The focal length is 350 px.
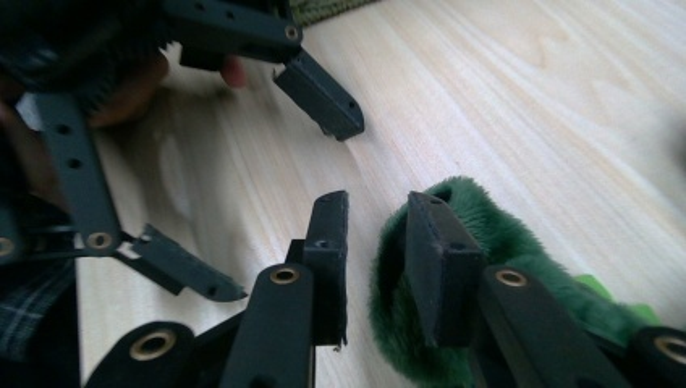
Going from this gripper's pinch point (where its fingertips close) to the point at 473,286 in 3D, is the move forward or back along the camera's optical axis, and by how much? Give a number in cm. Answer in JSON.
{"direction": "back", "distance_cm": 4.2}

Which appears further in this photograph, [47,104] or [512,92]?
[512,92]

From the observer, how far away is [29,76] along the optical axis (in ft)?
0.314

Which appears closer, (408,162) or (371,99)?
(408,162)

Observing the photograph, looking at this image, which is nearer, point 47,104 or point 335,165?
point 47,104

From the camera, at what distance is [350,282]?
0.134 metres

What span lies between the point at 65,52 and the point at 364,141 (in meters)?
0.113

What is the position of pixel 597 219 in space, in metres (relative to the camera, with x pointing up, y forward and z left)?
(-0.010, 0.134, -0.098)

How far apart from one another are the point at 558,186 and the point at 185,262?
0.474 feet

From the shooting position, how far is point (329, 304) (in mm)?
73

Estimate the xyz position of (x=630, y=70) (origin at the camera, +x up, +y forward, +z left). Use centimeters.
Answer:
(5.8, 16.4, -13.6)

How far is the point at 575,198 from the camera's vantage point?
139 millimetres

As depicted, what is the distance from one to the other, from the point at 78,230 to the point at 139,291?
0.056 metres

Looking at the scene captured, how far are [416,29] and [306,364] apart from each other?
194 millimetres

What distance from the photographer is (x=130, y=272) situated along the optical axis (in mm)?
152

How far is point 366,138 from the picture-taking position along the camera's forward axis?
0.168 meters

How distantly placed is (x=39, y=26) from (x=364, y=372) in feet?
0.475

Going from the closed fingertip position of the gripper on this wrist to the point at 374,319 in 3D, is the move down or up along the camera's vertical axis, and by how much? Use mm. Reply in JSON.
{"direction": "down", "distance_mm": 37}

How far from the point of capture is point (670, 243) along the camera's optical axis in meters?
0.127

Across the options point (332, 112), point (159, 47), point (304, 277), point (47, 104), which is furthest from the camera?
point (332, 112)

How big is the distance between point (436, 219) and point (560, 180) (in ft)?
0.302

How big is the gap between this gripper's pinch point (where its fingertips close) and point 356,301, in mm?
35

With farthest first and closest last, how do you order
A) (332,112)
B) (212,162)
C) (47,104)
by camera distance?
(212,162)
(332,112)
(47,104)

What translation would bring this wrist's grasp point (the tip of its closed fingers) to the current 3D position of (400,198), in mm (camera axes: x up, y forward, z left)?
(5, 38, -16)

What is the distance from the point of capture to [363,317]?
12.5cm

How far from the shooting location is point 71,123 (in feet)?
0.334

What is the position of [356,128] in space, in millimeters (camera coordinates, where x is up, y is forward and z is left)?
(28, 151, -6)
